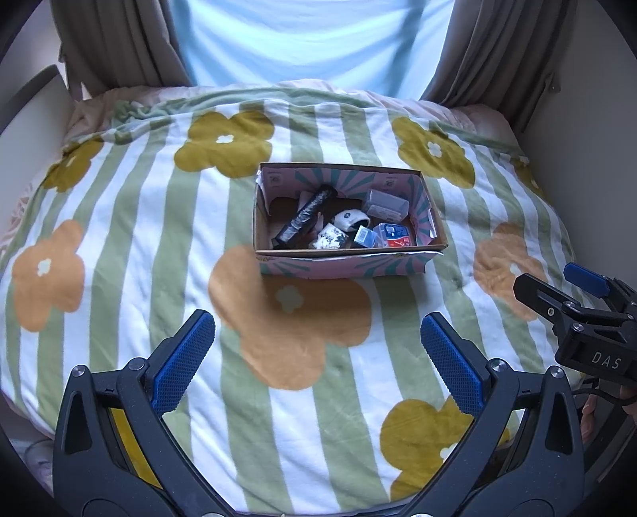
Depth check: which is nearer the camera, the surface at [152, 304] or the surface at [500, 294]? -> the surface at [152, 304]
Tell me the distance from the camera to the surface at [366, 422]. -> roughly 29.4 cm
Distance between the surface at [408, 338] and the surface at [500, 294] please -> roughly 27.6 cm
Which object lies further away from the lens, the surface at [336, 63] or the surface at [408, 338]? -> the surface at [336, 63]
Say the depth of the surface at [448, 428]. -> roughly 27.9 cm
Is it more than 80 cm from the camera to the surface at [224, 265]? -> no
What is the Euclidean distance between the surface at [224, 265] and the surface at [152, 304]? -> roughly 15.6 cm
